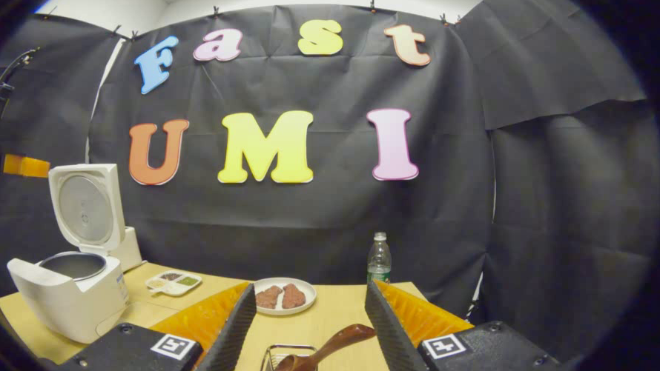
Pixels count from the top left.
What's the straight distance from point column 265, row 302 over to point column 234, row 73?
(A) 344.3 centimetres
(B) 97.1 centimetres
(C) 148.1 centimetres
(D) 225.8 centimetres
B

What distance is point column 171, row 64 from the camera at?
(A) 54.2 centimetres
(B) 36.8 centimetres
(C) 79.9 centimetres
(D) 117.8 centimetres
C

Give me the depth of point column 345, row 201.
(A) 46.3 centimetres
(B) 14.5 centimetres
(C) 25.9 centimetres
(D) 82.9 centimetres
D

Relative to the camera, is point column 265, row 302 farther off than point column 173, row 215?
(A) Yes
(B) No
B

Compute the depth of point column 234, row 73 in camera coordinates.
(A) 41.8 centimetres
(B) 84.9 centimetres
B

